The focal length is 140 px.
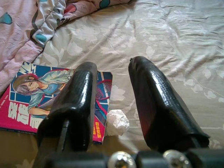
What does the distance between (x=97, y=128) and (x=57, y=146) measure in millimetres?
196

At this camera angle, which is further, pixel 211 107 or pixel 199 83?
pixel 199 83

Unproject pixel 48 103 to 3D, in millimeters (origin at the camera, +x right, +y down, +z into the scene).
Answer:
(-124, 39, 276)

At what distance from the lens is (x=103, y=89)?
299mm

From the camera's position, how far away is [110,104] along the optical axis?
0.293m

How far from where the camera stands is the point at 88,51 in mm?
393

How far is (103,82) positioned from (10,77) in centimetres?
20.3

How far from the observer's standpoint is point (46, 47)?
0.384m

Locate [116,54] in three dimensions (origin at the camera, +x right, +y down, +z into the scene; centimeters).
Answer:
(1.2, -8.2, 39.4)

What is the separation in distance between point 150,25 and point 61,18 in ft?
0.997

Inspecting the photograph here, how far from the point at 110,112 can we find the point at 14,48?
0.970ft

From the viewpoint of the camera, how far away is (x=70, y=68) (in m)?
0.328

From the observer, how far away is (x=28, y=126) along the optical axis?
0.248 m

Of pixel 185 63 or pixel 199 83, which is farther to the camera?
pixel 185 63

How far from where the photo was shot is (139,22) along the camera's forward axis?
508 millimetres

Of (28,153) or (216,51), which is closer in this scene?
(28,153)

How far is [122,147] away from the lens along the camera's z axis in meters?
0.254
